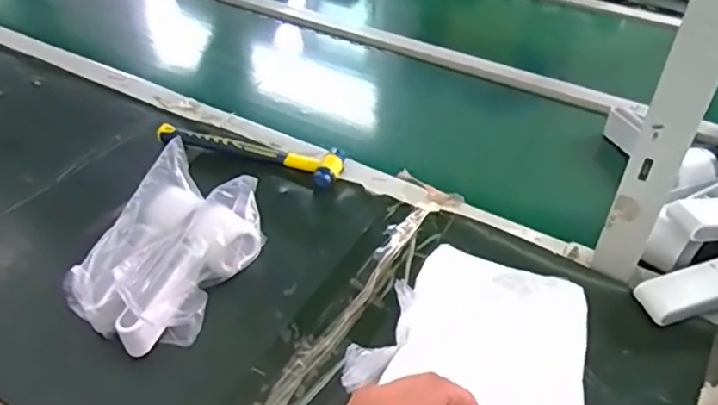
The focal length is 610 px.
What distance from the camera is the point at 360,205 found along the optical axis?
27.81 inches

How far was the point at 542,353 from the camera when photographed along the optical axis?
0.50 meters

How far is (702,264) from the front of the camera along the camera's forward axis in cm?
58.9

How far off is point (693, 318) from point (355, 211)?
358 mm

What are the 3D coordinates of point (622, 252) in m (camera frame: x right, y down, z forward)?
(0.254, 0.049, 0.585)

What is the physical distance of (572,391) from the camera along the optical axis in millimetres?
484

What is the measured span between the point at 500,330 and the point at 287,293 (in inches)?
8.41

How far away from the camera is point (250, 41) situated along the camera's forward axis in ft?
6.42

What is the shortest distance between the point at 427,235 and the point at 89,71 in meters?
0.59

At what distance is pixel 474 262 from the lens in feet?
1.81

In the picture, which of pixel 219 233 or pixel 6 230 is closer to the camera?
pixel 219 233

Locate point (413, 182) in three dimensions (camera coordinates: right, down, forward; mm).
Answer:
(67, -25, 749)

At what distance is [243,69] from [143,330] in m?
1.62

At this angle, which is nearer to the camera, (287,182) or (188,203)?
(188,203)

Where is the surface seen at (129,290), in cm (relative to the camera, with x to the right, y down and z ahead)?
(-19.8, 7.6, 52.3)

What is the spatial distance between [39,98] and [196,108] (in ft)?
0.76

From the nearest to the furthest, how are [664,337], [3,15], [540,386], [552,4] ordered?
[540,386]
[664,337]
[552,4]
[3,15]

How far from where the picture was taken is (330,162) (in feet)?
2.40

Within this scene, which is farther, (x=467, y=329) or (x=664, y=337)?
(x=664, y=337)

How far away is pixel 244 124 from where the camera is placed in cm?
83.2

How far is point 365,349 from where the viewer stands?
0.53 m

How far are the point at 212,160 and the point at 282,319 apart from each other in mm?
268

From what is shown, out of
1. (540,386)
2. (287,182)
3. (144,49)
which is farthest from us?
(144,49)
